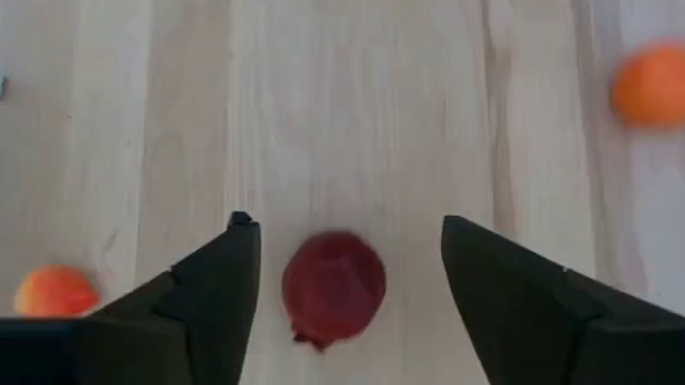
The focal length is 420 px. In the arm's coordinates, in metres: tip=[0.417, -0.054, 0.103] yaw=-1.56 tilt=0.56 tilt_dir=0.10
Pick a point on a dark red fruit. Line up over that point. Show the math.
Dark red fruit: pixel (335, 271)
Going straight down, the gripper lands at: (344, 237)
Gap right in the picture ≈ -0.004 m
Gap up in the picture ≈ -0.014 m
Picture right, in the arm's axes = (cos(yaw), sin(yaw)) = (cos(-1.56), sin(-1.56)) = (0.011, -1.000)
Picture up, in the arm's axes = (-sin(yaw), cos(yaw)) = (1.000, 0.011)
Move = gap right × picture right + gap up × picture up = -0.004 × (0.011, -1.000) + (-0.014) × (1.000, 0.011) = (-0.014, 0.004) m
Target = tip + move = (0.417, -0.054) + (-0.014, 0.004) = (0.403, -0.050) m
Length of the move = √((-0.014)² + 0.004²) = 0.015 m
Lined up before the move (within 0.02 m)? 0.015 < 0.02, so yes
